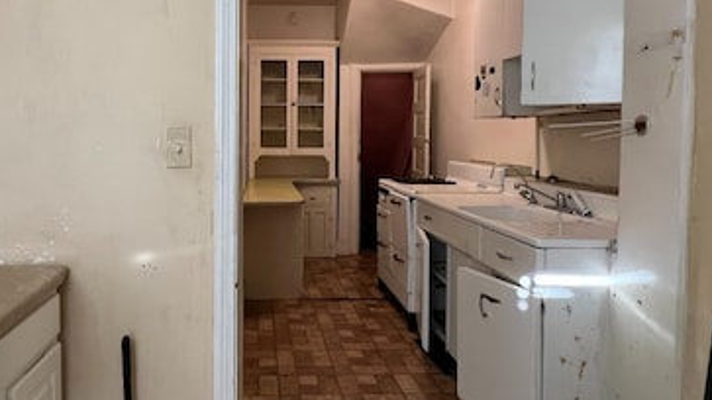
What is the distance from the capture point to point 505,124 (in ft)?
12.3

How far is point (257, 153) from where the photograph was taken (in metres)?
5.40

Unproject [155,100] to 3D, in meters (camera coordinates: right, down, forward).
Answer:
(-0.55, -0.27, 1.37)

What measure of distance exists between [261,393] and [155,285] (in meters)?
1.43

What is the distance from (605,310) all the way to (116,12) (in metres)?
1.92

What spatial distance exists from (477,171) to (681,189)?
7.34 feet

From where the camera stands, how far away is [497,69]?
3072mm

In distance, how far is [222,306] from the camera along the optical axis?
1462mm

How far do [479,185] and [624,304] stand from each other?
191 cm

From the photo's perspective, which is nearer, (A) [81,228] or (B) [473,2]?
(A) [81,228]

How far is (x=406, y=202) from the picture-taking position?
3.61m

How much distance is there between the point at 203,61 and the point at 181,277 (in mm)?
599

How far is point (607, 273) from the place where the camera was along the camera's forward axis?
82.8 inches

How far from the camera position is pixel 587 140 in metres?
2.86

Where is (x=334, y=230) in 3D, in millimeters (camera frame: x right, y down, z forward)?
(-257, 292, 5493)

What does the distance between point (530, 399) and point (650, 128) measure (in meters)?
1.04

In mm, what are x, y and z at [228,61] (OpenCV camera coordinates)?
(-350, -376, 1380)

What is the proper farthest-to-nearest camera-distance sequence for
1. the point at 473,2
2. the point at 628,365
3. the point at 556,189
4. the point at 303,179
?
the point at 303,179
the point at 473,2
the point at 556,189
the point at 628,365

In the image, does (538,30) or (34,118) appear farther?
(538,30)

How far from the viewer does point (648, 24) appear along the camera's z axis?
1.77m

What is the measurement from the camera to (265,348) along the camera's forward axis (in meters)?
3.23

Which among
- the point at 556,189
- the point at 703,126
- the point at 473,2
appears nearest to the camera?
the point at 703,126

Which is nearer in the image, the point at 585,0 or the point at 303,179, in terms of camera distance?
the point at 585,0
